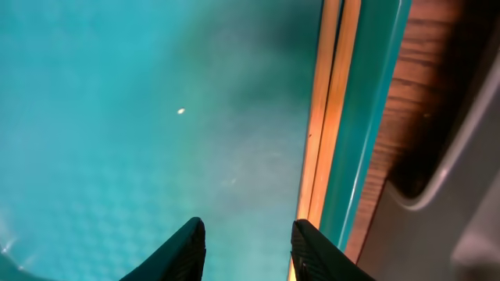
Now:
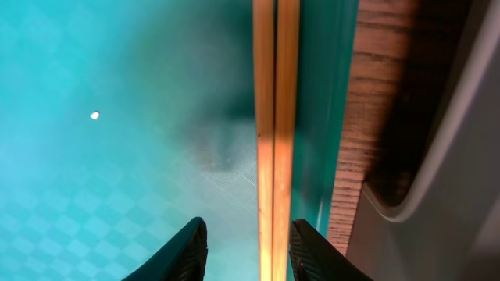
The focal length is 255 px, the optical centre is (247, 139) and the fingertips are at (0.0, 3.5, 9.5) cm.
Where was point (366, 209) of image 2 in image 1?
[387, 200]
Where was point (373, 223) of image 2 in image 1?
[391, 212]
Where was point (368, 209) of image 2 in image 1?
[388, 200]
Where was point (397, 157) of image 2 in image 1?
[415, 160]
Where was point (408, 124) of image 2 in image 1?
[426, 135]
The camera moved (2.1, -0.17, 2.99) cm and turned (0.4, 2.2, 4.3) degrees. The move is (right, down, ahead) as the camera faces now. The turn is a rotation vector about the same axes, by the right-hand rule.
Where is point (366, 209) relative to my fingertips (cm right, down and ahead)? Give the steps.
Match in image 1: (387, 200)
Lens distortion: small
With the camera's turn undone = (387, 200) rotated by (-0.4, -2.2, -4.3) degrees = (379, 191)
Parallax in y = 191 − 209 = -18 px
Pixels from centre = 191 − 139 = 52 px
Depth = (focal length × move down − pixels from centre × move ahead) / parallax = (255 × (-0.17) − 52 × 2.99) / (-18) = (-43.35 − 155.48) / (-18) = -198.83 / (-18) = 11.0 cm
Right of the camera = (x − centre x) × depth / focal length = (366 − 247) × 11.0 / 255 = 5.1 cm
Down from the camera = (y − centre y) × depth / focal length = (209 − 139) × 11.0 / 255 = 3.0 cm
Offset = (right, down, depth) − fingertips = (5.1, 3.0, 11.0) − (0.0, 3.5, 9.5) = (5.1, -0.5, 1.5) cm
Would closing now pinch that exact spot? no
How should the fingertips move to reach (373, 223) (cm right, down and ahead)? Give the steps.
Match in image 1: (391, 212)
Lens distortion: small
With the camera's turn undone = (391, 212) rotated by (-0.4, -2.2, -4.3) degrees = (384, 202)
Parallax in y = 202 − 223 = -21 px
Pixels from centre = 202 − 139 = 63 px
Depth = (focal length × move down − pixels from centre × move ahead) / parallax = (255 × (-0.17) − 63 × 2.99) / (-21) = (-43.35 − 188.37) / (-21) = -231.72 / (-21) = 11.0 cm
Right of the camera = (x − centre x) × depth / focal length = (373 − 247) × 11.0 / 255 = 5.4 cm
Down from the camera = (y − centre y) × depth / focal length = (223 − 139) × 11.0 / 255 = 3.6 cm
Offset = (right, down, depth) − fingertips = (5.4, 3.6, 11.0) − (0.0, 3.5, 9.5) = (5.4, 0.1, 1.5) cm
Would closing now pinch that exact spot? no
